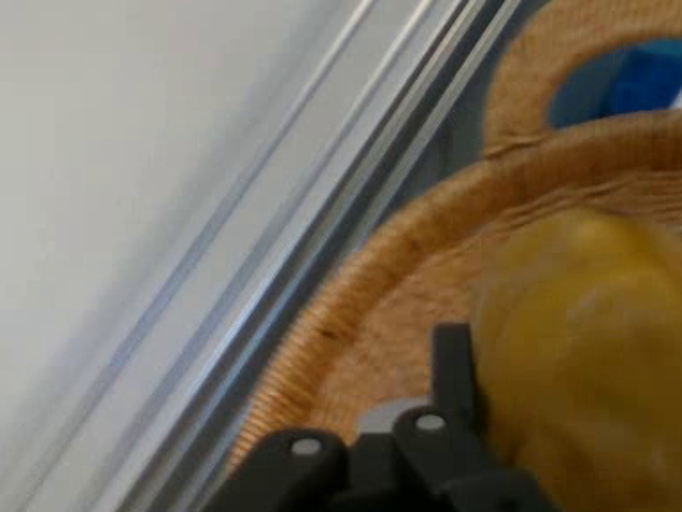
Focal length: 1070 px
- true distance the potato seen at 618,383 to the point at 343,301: 8.1 inches
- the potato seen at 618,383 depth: 5.7 inches
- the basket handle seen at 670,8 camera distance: 11.5 inches
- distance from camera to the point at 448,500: 4.5 inches
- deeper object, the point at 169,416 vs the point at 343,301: the point at 169,416
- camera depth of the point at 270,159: 20.3 inches
